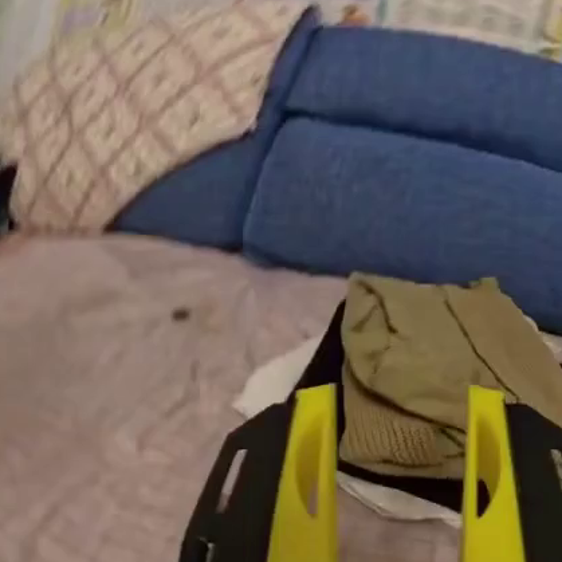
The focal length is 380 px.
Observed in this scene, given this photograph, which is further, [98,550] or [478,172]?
[478,172]

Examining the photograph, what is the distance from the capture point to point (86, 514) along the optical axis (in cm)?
43.0

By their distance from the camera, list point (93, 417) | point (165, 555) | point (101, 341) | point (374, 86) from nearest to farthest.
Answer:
point (165, 555) → point (93, 417) → point (101, 341) → point (374, 86)

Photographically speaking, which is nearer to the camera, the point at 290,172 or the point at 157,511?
the point at 157,511

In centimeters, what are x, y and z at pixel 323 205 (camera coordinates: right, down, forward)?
(12.4, -23.5, 121.2)

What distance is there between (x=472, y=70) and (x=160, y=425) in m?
1.389

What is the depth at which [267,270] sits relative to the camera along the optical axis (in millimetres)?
1294

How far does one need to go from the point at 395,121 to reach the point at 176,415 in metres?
1.120

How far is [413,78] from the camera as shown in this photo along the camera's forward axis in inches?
47.94

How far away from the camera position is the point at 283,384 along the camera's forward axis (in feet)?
2.189

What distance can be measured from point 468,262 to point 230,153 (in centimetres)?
90.4

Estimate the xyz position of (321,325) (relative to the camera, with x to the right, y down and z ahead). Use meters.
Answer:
(0.098, 0.109, 0.950)

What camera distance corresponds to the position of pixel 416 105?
1208 millimetres

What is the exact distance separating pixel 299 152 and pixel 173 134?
479mm

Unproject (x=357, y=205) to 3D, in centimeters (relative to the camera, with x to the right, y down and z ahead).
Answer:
(22.3, -23.6, 117.9)

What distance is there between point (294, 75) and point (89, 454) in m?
1.373

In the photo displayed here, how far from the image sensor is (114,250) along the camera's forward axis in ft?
4.511

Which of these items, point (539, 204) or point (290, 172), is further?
point (290, 172)

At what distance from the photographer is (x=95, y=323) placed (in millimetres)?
898

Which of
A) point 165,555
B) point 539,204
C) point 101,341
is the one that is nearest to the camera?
point 165,555

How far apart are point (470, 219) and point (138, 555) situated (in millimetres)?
1151

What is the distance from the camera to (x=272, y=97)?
1415 mm

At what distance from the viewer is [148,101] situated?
4.751 ft
